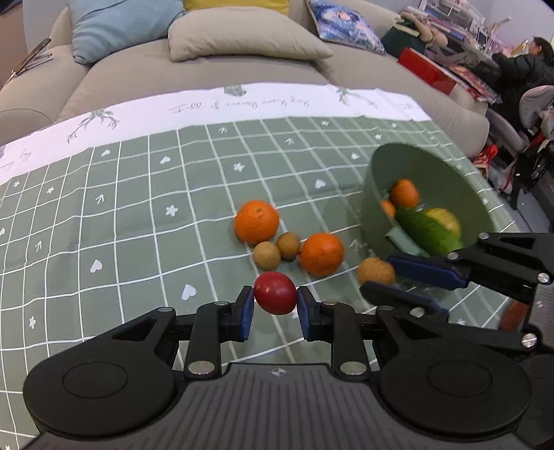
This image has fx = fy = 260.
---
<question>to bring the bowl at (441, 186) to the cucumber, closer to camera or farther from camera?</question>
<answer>closer</answer>
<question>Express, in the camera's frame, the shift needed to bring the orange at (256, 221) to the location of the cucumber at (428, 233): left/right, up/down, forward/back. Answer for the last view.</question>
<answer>16.2 cm to the right; 1.2 cm down; 3.5 cm back</answer>
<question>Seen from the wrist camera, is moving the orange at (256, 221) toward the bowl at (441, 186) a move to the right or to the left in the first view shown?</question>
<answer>right</answer>
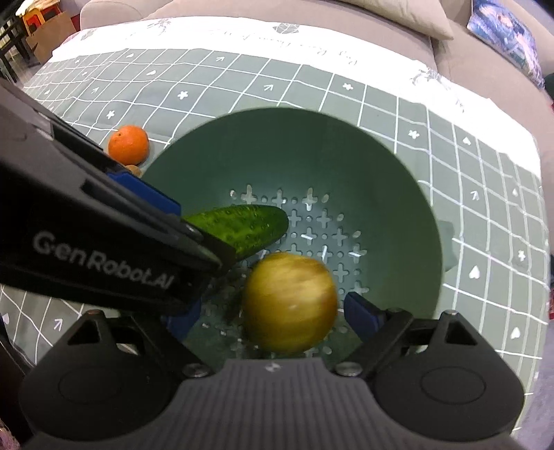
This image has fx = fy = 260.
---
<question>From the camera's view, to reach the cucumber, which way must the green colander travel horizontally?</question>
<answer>left</answer>
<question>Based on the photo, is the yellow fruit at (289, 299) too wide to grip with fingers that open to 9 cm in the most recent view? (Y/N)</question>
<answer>N</answer>
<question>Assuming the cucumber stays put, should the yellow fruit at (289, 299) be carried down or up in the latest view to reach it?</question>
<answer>up</answer>
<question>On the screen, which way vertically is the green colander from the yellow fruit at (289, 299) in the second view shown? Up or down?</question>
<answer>up</answer>
